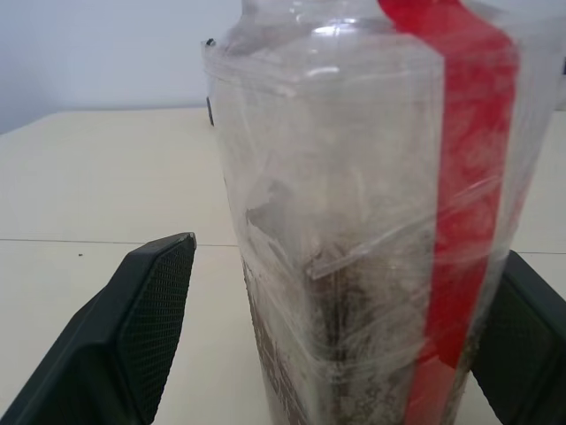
**Question:** Estimate depth: the point at x=36, y=373.
**Answer:** 5.4 cm

**Question:** Estimate depth: the point at x=152, y=361.
**Answer:** 6.7 cm

**Question:** Estimate depth: the point at x=101, y=305.
**Answer:** 6.2 cm

**Question:** Estimate depth: the point at x=161, y=389.
**Answer:** 7.1 cm

**Question:** Estimate depth: the point at x=58, y=353.
**Answer:** 5.5 cm

**Question:** Estimate depth: the point at x=521, y=315.
**Answer:** 6.3 cm

**Question:** what depth is the point at x=151, y=396 at
**Answer:** 6.7 cm

**Question:** What's the distance between the point at x=152, y=361 and the point at x=58, y=353?
**Answer:** 1.7 cm

